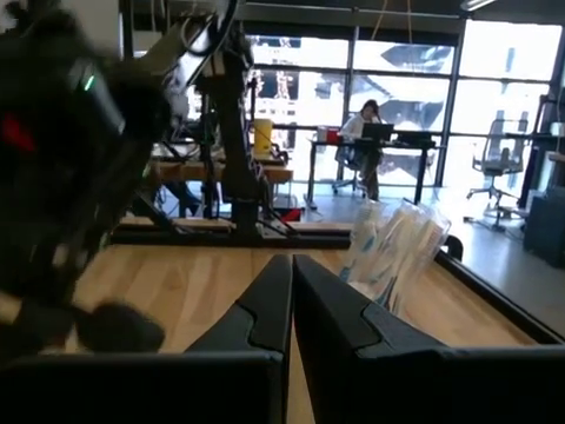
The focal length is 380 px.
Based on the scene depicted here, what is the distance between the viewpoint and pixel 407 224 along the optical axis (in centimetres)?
34.6

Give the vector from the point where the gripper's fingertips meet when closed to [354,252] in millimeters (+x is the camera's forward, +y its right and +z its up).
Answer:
(278, 67, -23)

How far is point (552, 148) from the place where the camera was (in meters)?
3.661

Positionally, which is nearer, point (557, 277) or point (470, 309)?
point (470, 309)

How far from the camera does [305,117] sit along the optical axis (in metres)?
4.337

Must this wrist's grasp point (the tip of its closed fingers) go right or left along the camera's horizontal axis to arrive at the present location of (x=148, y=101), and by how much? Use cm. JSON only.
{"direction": "left", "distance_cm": 9.8}

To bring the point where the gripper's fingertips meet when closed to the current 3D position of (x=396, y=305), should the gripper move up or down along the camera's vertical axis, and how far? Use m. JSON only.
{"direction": "down", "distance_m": 0.063}

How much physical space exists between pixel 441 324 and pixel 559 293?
8.425 ft

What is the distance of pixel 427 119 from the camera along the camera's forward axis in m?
4.344

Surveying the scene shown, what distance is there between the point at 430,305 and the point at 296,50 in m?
4.025

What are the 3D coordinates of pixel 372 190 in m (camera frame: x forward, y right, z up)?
(4.020, 0.925, 0.227)

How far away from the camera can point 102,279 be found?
0.571 m

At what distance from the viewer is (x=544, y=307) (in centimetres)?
231.4

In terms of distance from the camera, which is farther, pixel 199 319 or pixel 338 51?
pixel 338 51

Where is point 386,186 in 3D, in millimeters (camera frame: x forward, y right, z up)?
(4228, 1126, 277)

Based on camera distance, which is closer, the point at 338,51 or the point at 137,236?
the point at 137,236

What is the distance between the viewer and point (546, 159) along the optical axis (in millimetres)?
3673

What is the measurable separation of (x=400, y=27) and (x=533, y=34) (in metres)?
1.348

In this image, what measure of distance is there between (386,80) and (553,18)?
1691mm

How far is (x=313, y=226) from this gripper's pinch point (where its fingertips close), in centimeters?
73.1

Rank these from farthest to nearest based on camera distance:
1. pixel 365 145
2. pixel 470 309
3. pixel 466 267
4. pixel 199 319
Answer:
pixel 365 145, pixel 466 267, pixel 470 309, pixel 199 319

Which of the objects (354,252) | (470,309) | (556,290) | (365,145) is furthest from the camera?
(365,145)

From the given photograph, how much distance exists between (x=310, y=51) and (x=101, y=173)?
4.282 metres

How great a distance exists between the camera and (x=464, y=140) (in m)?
4.299

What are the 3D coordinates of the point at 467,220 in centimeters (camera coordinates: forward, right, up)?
(391.5, 184.6, -8.7)

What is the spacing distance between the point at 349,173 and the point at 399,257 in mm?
3803

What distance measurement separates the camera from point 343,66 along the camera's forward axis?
4195mm
